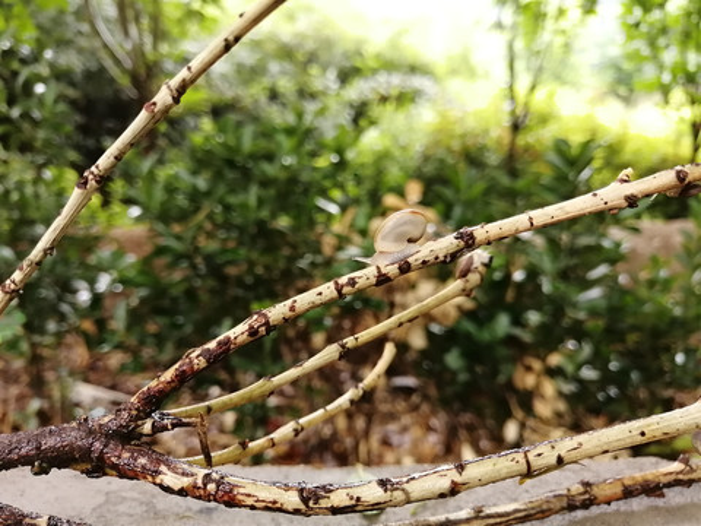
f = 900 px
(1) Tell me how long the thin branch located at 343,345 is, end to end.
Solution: Somewhere around 81 millimeters.
